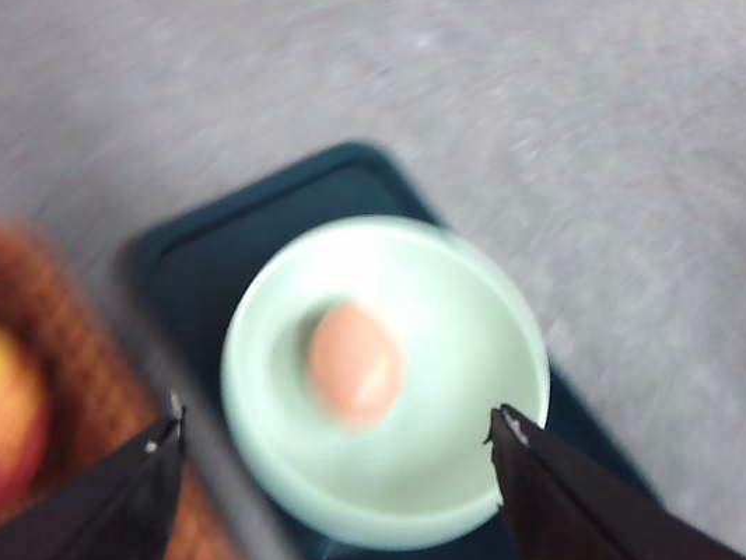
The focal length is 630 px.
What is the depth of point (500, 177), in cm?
39.8
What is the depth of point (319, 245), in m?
0.29
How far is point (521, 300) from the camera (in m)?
0.36
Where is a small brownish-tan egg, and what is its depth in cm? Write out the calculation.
Position in the image: (354, 361)
Edge pixels: (317, 327), (392, 403)
Span in pixels = √((392 − 317)² + (403 − 327)²) = 107 px
Real span ≈ 5.3 cm
Distance = focal length × real span ÷ span in pixels = 630 × 5.3 ÷ 107 = 31.2 cm
